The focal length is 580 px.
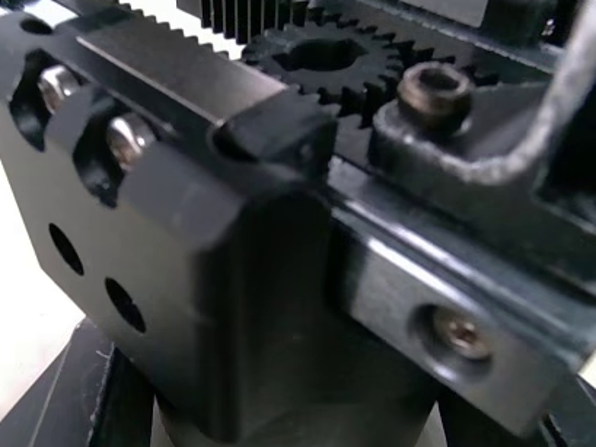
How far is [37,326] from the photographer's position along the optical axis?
102 mm

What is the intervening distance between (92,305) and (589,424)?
2.21 inches

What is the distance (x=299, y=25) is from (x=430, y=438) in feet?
0.227

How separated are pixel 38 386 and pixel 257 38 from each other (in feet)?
0.154

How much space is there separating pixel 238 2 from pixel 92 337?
47mm

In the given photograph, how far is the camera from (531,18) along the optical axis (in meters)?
0.066

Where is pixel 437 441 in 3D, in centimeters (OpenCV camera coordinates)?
(2.4, 3.7, 9.6)

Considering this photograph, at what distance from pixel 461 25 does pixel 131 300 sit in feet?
0.158

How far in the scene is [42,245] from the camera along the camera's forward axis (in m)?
0.062

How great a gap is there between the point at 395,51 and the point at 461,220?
0.066 ft

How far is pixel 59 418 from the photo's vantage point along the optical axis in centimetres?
5.8

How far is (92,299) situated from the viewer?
5.9 centimetres

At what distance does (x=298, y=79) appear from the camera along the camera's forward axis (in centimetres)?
6.1

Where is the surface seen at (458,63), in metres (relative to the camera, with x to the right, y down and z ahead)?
(0.017, -0.017, 0.064)

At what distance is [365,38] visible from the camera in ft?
0.208

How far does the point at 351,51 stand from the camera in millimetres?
64

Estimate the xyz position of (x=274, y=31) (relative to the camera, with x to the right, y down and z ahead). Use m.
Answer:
(-0.003, -0.021, 0.065)

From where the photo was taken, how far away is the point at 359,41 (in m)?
0.063
